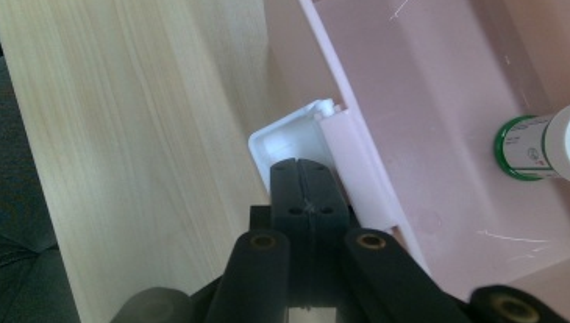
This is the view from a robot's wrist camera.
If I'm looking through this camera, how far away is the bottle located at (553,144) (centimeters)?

16.4cm

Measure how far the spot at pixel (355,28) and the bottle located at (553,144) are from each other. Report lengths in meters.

0.121m

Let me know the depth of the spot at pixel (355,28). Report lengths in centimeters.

21.4cm

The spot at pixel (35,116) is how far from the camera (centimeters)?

21.2cm

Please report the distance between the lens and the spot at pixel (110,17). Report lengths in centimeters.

21.7cm

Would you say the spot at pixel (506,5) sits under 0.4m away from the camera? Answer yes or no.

Yes

